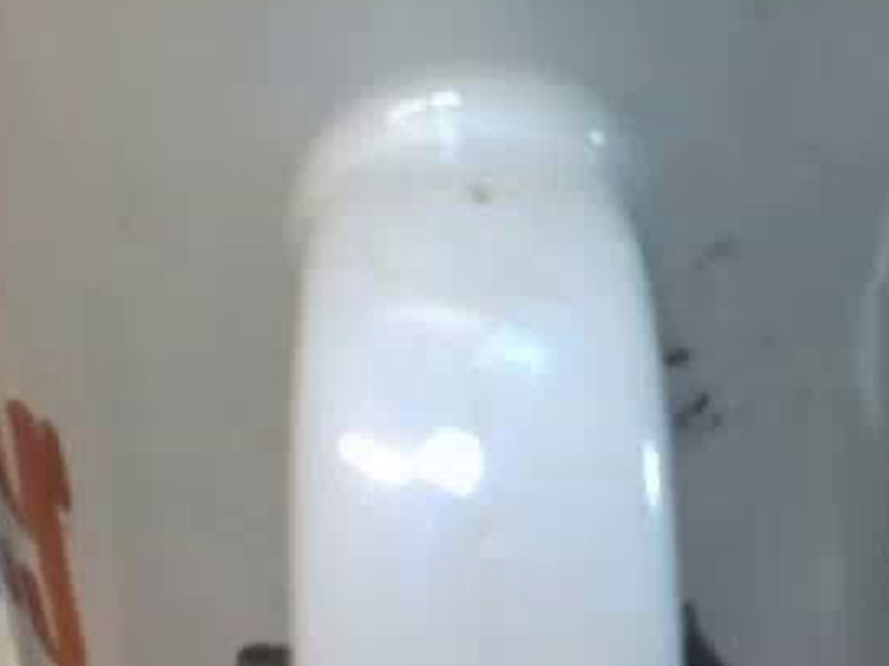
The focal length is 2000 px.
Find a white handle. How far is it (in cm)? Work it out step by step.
Location: (487, 624)
Edge pixels: (294, 585), (674, 576)
Apparent size = √((674 − 294)² + (585 − 576)²) = 380 px
Real size ≈ 1.6 cm
Distance = focal length × real size / apparent size = 2000 × 1.6 / 380 = 8.4 cm
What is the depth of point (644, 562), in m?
0.085
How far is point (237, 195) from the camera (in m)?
0.113
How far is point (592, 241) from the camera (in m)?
0.095
